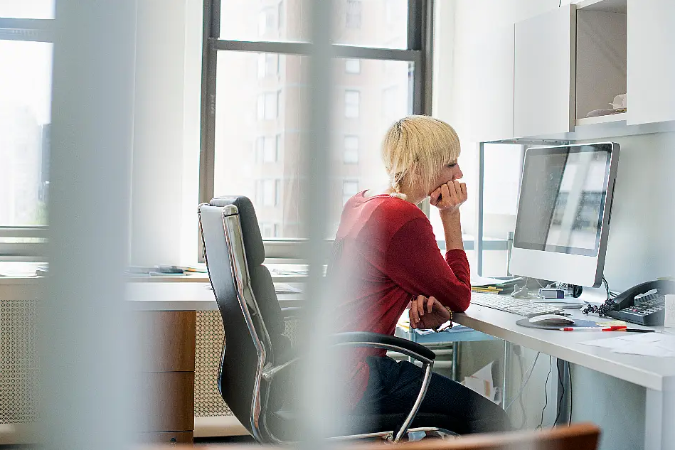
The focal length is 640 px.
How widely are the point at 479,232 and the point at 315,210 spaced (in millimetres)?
2268

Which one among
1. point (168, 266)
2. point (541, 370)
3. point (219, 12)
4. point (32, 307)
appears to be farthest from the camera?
point (541, 370)

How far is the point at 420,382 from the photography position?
148cm

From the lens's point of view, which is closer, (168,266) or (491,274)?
(168,266)

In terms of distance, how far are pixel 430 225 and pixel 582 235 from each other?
0.54 meters

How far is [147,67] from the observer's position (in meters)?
0.23

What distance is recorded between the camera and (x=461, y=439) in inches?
16.2

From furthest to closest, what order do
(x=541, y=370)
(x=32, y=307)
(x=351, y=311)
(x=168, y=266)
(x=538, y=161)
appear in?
(x=541, y=370) → (x=538, y=161) → (x=351, y=311) → (x=168, y=266) → (x=32, y=307)

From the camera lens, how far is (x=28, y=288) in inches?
8.5

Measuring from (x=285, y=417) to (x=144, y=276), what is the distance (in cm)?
13

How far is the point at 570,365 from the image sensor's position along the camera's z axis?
2325mm

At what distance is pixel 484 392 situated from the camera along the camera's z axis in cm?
265

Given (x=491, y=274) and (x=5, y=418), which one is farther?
(x=491, y=274)

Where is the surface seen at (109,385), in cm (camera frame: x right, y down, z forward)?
(-8, 6, 22)

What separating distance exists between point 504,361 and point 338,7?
2.42 m

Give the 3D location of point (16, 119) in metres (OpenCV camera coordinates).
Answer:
(-0.11, -0.04, 0.22)

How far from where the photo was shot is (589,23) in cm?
193

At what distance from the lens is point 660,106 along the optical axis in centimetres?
157

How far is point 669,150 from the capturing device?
5.93 ft

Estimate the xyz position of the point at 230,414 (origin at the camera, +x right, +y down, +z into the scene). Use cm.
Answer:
(-42, 75, 253)

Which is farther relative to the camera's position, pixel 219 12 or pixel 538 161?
pixel 538 161

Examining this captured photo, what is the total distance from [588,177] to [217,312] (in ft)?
4.61

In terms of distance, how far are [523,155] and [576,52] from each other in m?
0.52
